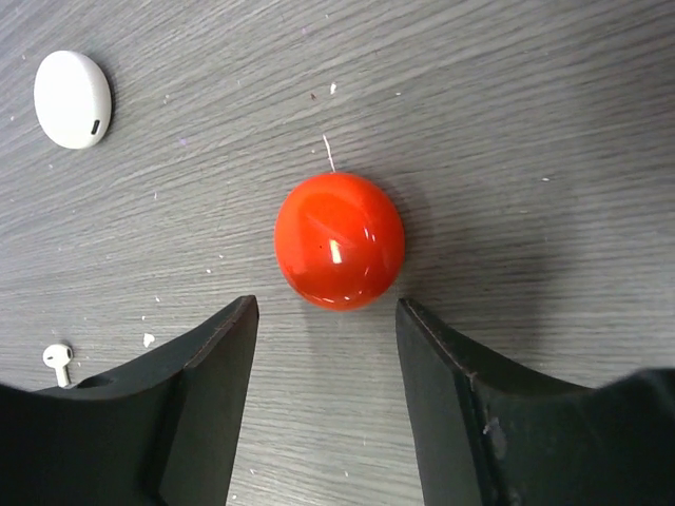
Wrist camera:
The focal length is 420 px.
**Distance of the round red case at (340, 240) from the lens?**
Looks like 13.1 centimetres.

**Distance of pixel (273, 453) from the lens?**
Looks like 19.5 centimetres.

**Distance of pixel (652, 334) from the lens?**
Looks like 11.4 centimetres.

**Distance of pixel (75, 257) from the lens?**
Looks like 26.0 centimetres.

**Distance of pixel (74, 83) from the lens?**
Looks like 20.8 centimetres.

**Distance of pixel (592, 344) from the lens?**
Looks like 12.2 centimetres.

